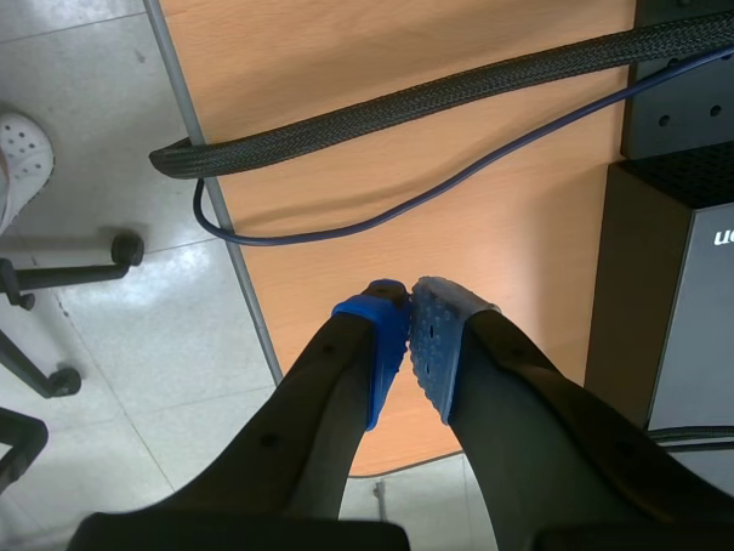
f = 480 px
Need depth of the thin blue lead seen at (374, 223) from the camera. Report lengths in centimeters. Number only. 28.6
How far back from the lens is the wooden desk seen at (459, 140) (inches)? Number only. 10.8
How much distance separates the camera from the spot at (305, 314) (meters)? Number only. 0.322
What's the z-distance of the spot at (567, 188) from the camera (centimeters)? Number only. 29.6
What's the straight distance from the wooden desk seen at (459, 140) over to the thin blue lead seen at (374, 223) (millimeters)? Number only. 68
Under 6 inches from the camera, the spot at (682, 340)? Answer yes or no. No
